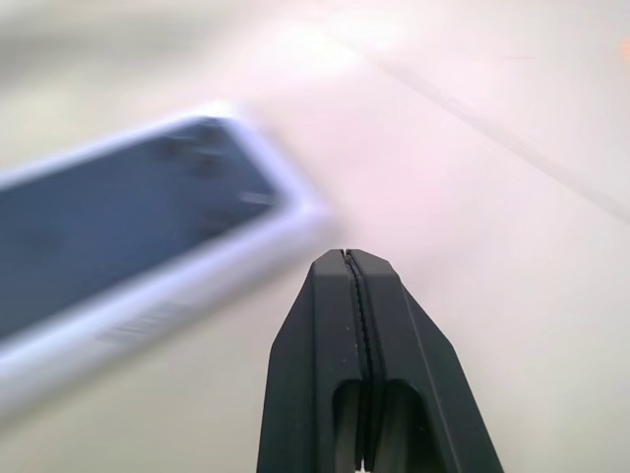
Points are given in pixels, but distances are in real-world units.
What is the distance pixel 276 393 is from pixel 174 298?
80 mm

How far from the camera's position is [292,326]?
0.070 meters

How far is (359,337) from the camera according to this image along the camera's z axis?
6.6 centimetres

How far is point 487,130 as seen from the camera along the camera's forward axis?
0.218m

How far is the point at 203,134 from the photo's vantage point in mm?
181

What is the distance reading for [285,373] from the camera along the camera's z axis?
62 millimetres

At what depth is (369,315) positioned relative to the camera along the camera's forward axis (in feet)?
0.224

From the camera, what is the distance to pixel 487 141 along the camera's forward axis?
21.2cm

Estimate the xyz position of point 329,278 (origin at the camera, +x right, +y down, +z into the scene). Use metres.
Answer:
(0.004, 0.008, 0.076)

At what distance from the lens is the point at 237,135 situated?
0.595 ft

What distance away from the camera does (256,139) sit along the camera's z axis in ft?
0.594

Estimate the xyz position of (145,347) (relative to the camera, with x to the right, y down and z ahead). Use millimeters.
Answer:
(-53, 36, 125)

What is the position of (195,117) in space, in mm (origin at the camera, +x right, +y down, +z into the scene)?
(-56, -58, 189)

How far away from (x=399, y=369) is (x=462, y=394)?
0.011 meters
